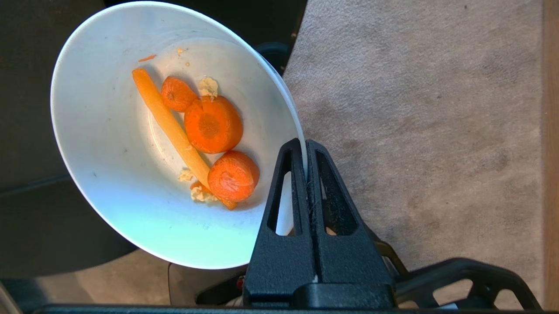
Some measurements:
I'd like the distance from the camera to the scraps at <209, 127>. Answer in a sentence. The scene depth at the scraps at <209, 127> is 14.6 cm.
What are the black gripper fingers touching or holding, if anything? The rim of a white bowl
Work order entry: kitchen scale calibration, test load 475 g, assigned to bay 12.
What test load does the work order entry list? 475 g
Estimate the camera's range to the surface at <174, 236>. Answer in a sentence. The distance between the camera and the surface at <174, 236> comes out to 15.5 cm.
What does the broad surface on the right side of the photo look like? It is a mottled, brownish-beige surface with a slightly rough texture.
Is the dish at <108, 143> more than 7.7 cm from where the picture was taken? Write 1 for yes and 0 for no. 1
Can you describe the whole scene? A black gripper reaches up from the bottom of the photo to the rim of a white, round bowl. Inside the bowl are orange carrot pieces, one of them long and thin, along with a few small pale crumbly bits. A mottled brownish-beige surface fills the right side, and dark areas lie behind the bowl on the left.
